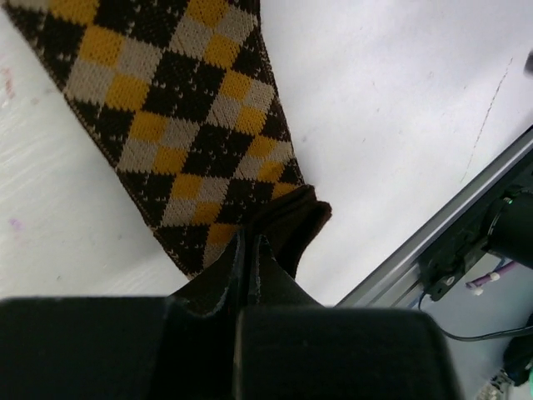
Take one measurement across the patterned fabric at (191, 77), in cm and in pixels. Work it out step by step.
Physical size ≈ 7.4 cm
Edges: (95, 141), (259, 32)
Size in the image = √((259 − 95)² + (141 − 32)²) = 197 px
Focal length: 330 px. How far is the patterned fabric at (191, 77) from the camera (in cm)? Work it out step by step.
Depth = focal length × physical size ÷ size in the image = 330 × 7.4 ÷ 197 = 12.4 cm
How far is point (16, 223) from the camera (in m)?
0.121
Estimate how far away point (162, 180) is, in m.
0.130
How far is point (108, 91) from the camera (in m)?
0.108
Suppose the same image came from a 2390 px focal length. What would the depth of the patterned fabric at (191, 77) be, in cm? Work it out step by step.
Depth = focal length × physical size ÷ size in the image = 2390 × 7.4 ÷ 197 = 89.8 cm
